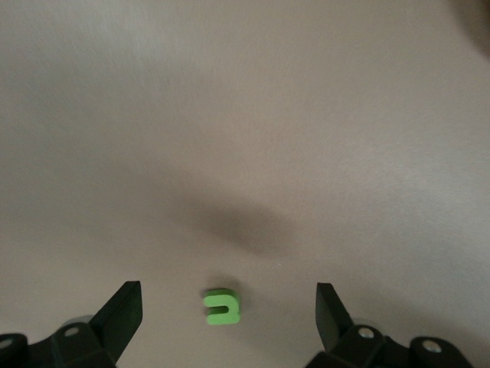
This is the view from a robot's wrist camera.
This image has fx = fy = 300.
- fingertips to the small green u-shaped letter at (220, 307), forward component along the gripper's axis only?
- 48 mm.
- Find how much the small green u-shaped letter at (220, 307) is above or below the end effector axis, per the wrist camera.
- 29 mm down.
